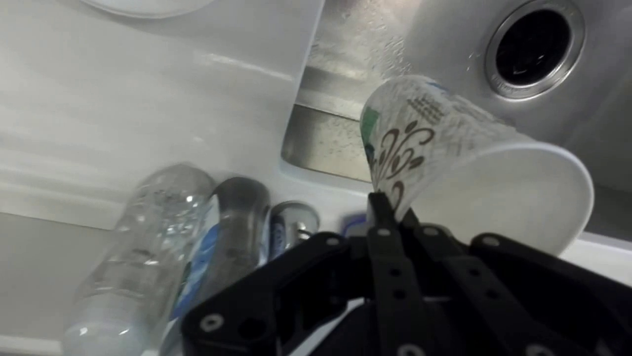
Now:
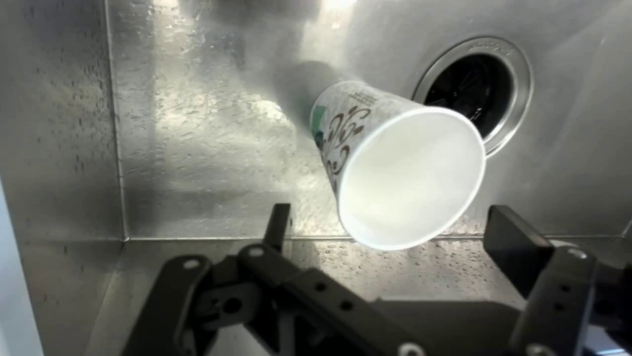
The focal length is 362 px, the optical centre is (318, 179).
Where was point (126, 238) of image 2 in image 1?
hidden
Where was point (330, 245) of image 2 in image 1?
hidden
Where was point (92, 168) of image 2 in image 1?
hidden
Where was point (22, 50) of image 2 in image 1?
out of view
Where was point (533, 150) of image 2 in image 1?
[575, 96]
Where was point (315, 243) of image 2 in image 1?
hidden
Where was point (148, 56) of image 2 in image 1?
out of view
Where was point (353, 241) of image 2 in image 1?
hidden
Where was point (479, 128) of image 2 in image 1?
[537, 72]
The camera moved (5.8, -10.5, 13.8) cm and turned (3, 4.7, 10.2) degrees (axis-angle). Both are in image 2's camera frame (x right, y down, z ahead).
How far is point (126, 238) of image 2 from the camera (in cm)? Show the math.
In image 1: hidden, so can't triangulate
Estimated depth ≈ 29.2 cm
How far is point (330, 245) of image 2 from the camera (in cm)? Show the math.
In image 1: hidden, so can't triangulate
Estimated depth ≈ 33.7 cm
